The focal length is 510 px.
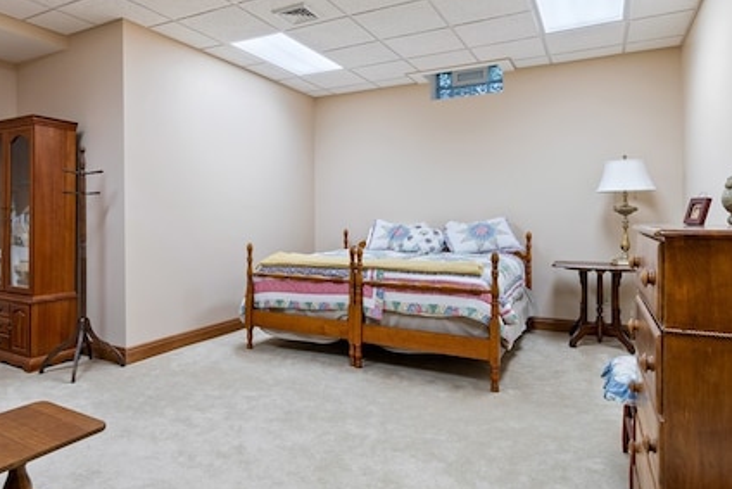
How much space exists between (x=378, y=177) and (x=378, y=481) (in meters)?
4.23

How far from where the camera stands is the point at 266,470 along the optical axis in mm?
2291

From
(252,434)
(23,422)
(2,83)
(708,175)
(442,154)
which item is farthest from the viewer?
(442,154)

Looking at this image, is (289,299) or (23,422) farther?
(289,299)

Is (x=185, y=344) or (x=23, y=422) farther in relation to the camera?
(x=185, y=344)

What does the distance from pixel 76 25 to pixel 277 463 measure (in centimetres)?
368

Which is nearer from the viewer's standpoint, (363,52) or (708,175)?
(708,175)

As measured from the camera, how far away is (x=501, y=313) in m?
3.63

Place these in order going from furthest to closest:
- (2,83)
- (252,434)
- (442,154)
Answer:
(442,154) → (2,83) → (252,434)

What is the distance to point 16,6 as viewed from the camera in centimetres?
337

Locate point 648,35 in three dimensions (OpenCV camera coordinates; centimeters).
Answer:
(232, -175, 446)

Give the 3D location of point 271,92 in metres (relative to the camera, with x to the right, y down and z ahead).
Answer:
(-1.06, -1.70, 5.51)

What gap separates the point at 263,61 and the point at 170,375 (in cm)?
303

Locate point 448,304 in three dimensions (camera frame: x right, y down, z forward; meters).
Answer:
(0.55, 0.42, 3.63)

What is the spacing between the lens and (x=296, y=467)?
2.34 meters

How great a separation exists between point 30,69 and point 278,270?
2.99 metres

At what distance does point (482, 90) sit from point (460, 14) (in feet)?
5.69

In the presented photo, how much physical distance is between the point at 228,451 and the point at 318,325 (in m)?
1.71

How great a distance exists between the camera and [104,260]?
155 inches

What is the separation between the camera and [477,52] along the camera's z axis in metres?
4.75

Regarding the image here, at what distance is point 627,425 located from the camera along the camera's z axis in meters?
2.47

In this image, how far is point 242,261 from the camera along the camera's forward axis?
511 cm

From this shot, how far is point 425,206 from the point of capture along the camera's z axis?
5830mm
